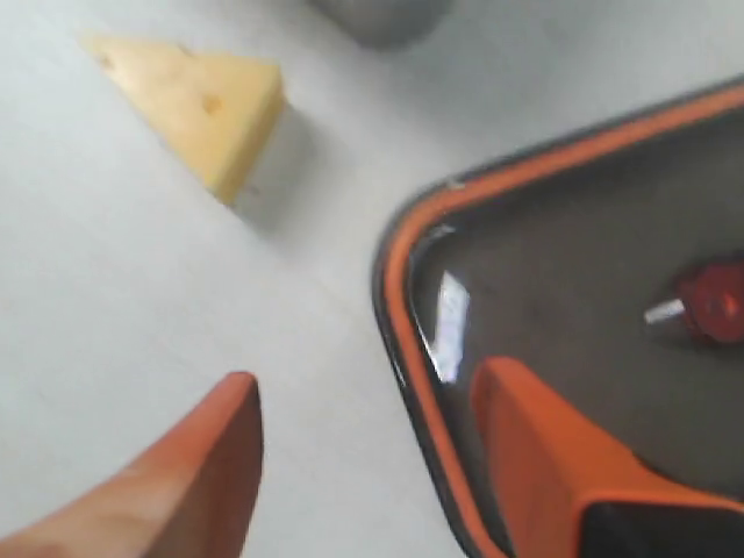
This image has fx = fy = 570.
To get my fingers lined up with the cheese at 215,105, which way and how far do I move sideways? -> 5.3 centimetres to the left, roughly.
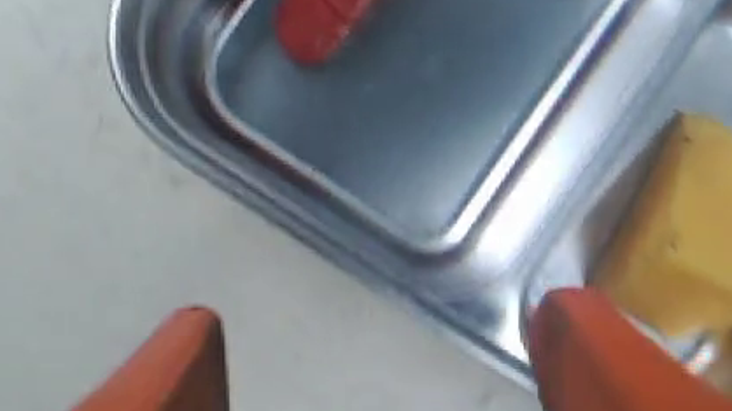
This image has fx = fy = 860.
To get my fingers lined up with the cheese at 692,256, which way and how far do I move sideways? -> 8.2 centimetres to the right, roughly.
